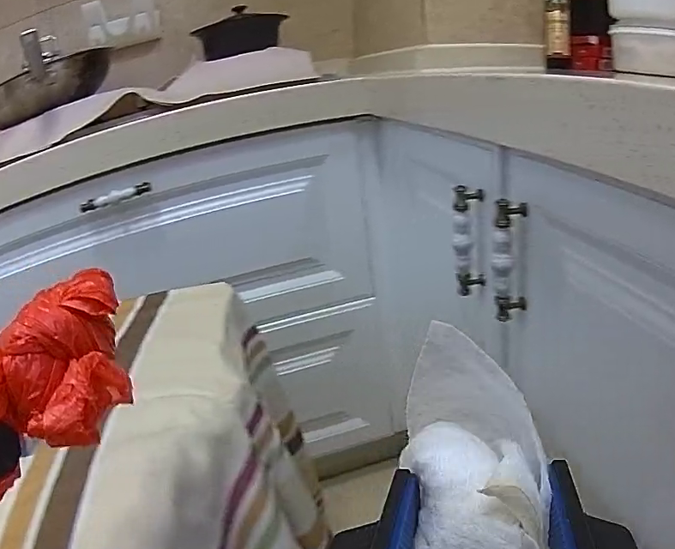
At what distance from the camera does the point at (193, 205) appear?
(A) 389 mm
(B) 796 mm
(B) 796 mm

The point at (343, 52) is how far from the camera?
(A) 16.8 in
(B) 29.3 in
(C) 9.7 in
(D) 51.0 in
(D) 51.0 in

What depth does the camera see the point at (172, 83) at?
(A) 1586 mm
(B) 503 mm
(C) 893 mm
(C) 893 mm

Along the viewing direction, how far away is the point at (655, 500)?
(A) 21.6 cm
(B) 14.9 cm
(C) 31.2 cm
(C) 31.2 cm

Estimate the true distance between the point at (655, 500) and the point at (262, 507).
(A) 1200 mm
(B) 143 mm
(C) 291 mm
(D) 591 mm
(C) 291 mm

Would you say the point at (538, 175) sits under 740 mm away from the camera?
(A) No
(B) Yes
(B) Yes

